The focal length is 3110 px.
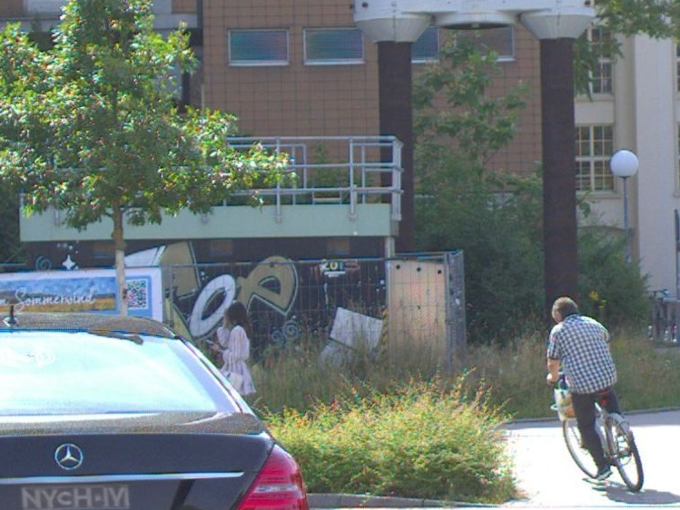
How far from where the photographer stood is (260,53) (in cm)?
6727

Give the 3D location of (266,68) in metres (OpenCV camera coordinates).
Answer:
(-1.58, -3.99, 67.18)

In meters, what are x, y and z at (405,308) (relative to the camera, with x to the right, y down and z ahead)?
(0.84, 0.69, 39.63)

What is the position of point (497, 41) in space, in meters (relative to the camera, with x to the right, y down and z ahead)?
(2.77, -3.75, 55.07)

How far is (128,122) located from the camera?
28838 millimetres

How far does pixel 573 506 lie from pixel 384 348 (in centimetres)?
1160

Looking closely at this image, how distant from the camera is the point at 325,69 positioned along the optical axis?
67.2 metres

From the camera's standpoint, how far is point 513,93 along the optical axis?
67261 millimetres

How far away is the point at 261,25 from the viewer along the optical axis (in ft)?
221

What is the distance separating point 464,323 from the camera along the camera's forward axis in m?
40.1

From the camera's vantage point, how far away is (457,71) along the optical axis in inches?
2162

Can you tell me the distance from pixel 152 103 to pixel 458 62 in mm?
25512

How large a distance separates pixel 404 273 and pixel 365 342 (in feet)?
3.30

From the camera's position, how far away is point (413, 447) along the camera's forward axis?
28355mm

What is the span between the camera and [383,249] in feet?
130
